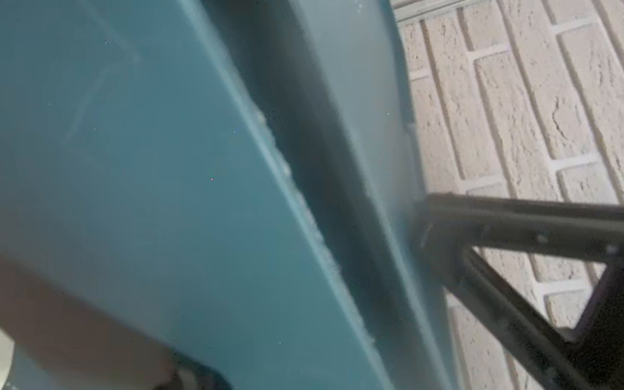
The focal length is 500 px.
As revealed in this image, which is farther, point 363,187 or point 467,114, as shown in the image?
point 467,114

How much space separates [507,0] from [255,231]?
0.715m

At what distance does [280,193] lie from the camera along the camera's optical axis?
6.7 cm

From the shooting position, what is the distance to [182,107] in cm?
5.7

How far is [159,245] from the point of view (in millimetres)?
77

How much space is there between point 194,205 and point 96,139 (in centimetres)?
1.6

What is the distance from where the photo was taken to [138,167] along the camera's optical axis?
6.5 centimetres

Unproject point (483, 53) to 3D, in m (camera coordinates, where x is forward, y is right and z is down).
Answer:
(0.691, 0.212, -0.175)

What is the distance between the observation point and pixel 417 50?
71.6 centimetres

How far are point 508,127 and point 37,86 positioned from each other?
0.667 m

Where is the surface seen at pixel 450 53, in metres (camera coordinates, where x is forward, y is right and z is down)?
(0.704, 0.176, -0.180)

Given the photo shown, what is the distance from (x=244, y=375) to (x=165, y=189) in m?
0.044

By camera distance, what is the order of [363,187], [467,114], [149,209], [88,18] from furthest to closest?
[467,114] > [363,187] > [149,209] > [88,18]

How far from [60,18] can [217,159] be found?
0.025 m

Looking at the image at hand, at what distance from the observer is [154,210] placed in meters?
0.071

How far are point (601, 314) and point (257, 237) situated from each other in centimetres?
14.6

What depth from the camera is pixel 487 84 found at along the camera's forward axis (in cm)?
68.2

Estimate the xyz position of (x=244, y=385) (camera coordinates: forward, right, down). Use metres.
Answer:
(0.101, -0.014, 0.033)

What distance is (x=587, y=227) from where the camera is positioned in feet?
0.590

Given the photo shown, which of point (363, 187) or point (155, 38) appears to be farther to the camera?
point (363, 187)

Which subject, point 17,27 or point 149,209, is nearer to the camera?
point 17,27

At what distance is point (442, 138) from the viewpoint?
685 mm

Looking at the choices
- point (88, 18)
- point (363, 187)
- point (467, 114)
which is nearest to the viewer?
point (88, 18)
